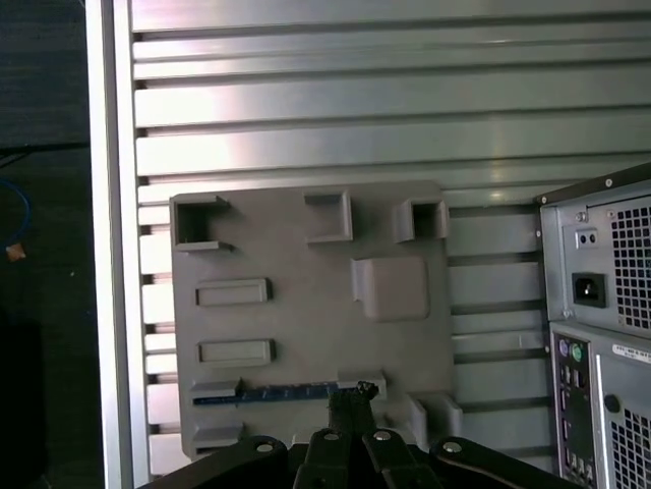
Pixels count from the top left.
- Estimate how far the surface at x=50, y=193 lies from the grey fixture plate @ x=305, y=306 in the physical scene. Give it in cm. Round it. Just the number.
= 113
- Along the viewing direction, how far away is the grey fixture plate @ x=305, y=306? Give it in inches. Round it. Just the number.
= 12
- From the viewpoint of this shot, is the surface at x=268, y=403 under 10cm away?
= No
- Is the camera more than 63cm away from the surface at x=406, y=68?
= No
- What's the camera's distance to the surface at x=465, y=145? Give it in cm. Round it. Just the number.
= 33
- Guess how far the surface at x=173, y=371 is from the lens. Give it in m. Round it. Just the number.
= 0.32
